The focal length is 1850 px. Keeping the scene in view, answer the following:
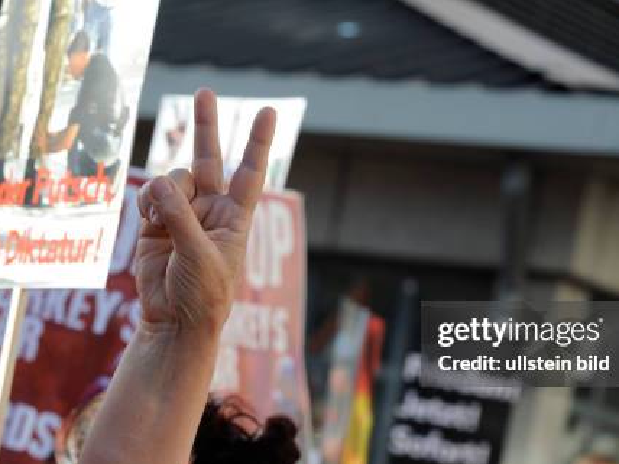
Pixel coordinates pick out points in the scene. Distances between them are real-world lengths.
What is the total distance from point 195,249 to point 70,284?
1368mm

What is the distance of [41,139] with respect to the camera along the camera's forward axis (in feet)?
12.3

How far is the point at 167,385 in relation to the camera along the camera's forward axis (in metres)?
2.20

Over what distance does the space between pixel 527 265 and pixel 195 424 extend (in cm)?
1319

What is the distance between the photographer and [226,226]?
2.34 metres

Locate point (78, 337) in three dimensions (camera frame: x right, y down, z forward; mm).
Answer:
(-720, 330, 5792)

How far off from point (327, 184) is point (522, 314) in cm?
1371

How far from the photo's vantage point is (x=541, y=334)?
242 centimetres

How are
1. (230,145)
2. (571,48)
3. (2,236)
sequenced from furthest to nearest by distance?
(571,48)
(230,145)
(2,236)

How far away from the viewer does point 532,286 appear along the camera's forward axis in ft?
50.3

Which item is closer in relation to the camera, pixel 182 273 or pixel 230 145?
pixel 182 273

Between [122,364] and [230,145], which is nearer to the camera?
[122,364]

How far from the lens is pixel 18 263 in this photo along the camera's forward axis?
3733mm

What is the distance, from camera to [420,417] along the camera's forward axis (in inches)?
384

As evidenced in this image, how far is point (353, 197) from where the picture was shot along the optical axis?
16124mm

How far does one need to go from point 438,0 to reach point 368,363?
4.81 meters

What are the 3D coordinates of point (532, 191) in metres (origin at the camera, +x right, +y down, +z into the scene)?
(1.84, -0.33, 15.25)

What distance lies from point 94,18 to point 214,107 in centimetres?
130

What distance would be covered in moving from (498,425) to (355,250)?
663 centimetres

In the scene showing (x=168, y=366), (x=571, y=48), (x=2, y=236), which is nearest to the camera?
(x=168, y=366)

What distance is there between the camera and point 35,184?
3.73 meters

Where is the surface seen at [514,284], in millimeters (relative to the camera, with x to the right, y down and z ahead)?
(1663, 423, 15026)
